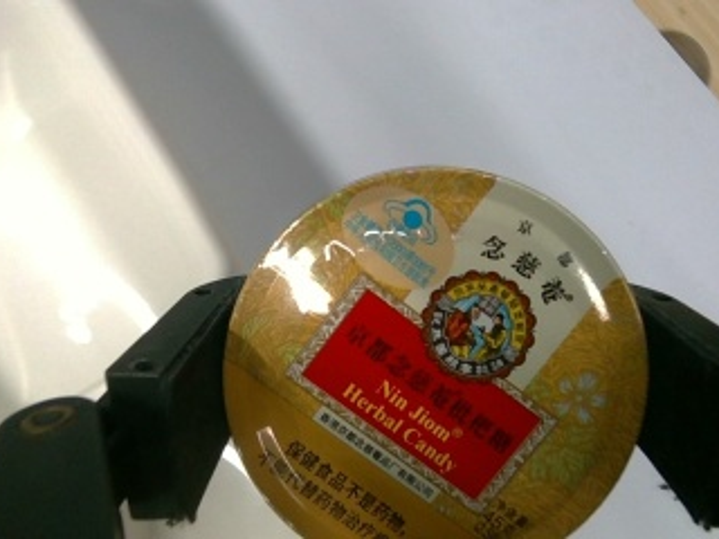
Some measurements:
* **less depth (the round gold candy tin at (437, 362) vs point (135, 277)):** the round gold candy tin at (437, 362)
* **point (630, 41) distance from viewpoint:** 27.8 centimeters
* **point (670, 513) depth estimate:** 25.0 centimeters
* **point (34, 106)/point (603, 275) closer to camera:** point (603, 275)
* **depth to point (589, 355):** 6.7 centimeters
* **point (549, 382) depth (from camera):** 6.7 centimeters
